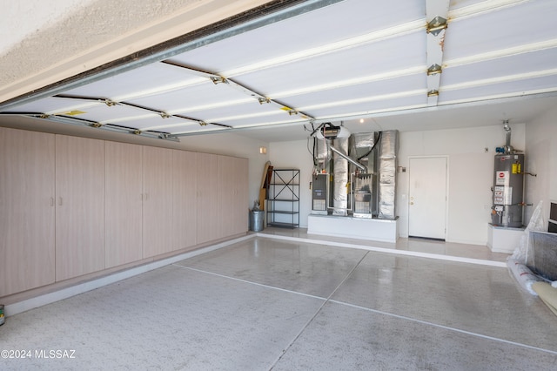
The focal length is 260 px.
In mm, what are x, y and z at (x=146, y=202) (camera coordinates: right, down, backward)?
(-2124, 273, -4121)

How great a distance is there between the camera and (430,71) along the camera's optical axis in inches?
67.2

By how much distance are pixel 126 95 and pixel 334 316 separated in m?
2.94

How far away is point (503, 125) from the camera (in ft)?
17.0

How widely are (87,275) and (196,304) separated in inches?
65.7

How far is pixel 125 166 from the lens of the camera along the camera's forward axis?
12.5ft

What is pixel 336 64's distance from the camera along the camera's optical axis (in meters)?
1.67

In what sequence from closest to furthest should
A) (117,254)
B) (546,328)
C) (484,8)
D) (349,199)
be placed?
(484,8) → (546,328) → (117,254) → (349,199)

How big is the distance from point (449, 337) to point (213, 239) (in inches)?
167

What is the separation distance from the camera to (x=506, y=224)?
488cm

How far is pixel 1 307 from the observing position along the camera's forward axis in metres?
2.54

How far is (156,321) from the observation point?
2.61 metres

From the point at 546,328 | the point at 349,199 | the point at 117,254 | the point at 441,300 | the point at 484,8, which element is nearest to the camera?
the point at 484,8

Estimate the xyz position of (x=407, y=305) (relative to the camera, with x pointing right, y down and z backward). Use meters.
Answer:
(1.50, 1.39, -2.97)

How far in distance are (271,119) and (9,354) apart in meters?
3.28

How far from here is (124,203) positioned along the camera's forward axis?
3805 millimetres

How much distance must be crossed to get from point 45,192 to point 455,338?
15.1 feet

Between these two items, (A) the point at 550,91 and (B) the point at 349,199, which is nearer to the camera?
(A) the point at 550,91

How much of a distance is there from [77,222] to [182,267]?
5.35ft

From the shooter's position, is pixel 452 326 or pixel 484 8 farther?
pixel 452 326

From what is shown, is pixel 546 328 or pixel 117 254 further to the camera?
pixel 117 254

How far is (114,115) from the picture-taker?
2.96m

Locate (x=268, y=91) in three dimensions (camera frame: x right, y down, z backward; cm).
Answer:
(-8, -79, -215)
